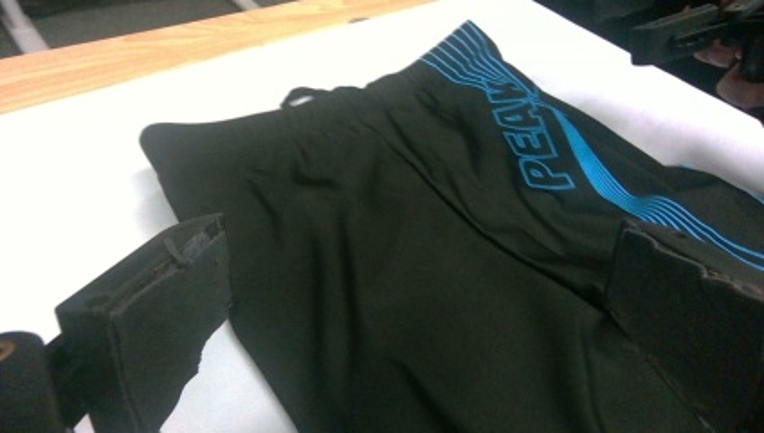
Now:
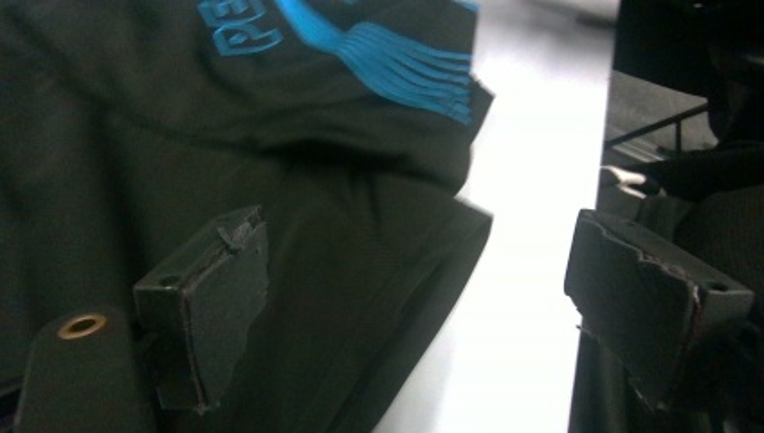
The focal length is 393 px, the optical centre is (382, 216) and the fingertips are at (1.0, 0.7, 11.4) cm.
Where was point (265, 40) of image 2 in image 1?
[561, 181]
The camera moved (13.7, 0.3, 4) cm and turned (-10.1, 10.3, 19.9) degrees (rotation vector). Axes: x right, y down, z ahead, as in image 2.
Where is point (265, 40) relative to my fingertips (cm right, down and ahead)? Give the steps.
In image 1: (561, 181)
Lens distortion: small
With the camera's turn undone = (561, 181) rotated by (10.1, -10.3, -19.9) degrees = (455, 68)
Shift in x = 455 - 265 = 190 px
Pixels from centre = 455 - 382 = 73 px
Depth = (focal length * move right - pixels from centre * move ahead) / shift = (393 * 13.7 - 73 * 4) / 190 = (5384.1 - 292) / 190 = 5092.1 / 190 = 26.8 cm
Right of the camera = (x - centre x) * depth / focal length = (265 - 382) * 26.8 / 393 = -8.0 cm
Down from the camera = (y - centre y) * depth / focal length = (40 - 216) * 26.8 / 393 = -12.0 cm
Offset = (right, down, depth) - fingertips = (-8.0, -12.0, 26.8) - (1.0, 0.7, 11.4) = (-9.0, -12.7, 15.4) cm
If I closed now, would that point be between the fingertips? no
